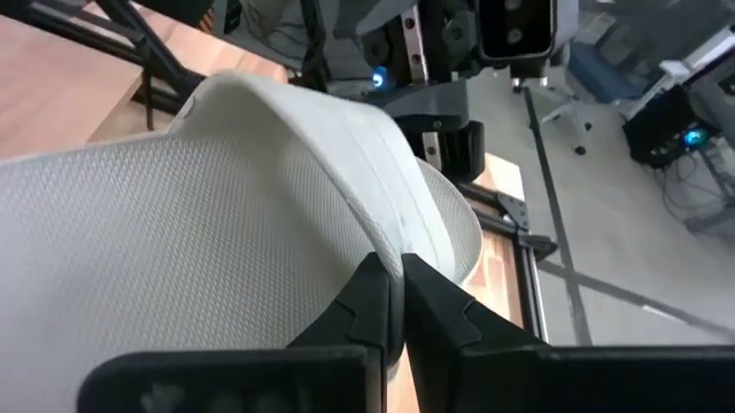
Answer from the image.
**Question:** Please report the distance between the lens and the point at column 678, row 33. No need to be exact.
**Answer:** I'd estimate 7 ft.

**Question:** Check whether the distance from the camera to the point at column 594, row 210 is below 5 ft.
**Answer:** no

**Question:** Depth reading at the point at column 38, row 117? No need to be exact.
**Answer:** It's about 1 ft away.

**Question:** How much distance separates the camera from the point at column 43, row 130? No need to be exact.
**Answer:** Roughly 1 ft.

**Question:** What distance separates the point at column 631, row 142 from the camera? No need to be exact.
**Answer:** 10 ft.

